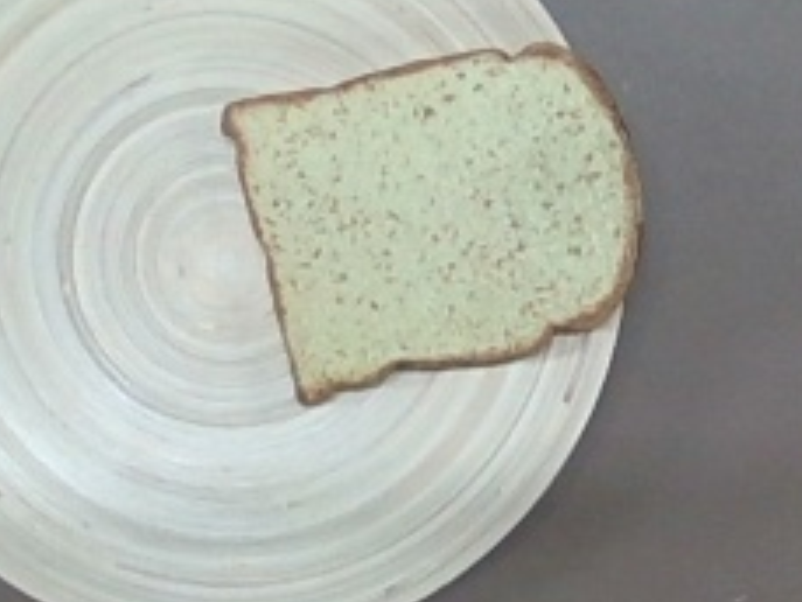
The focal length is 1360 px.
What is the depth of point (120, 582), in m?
0.54
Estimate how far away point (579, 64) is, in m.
0.47
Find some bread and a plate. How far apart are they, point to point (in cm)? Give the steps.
Bread: at (443, 204), depth ≈ 49.2 cm
Plate: at (36, 250), depth ≈ 52.7 cm
Difference across the image ≈ 15.7 cm
Depth difference = 52.7 − 49.2 = 3.5 cm
Total distance = √(difference across the image² + depth difference²) = √(15.7² + 3.5²) = 16.1 cm
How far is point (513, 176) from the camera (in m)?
0.48
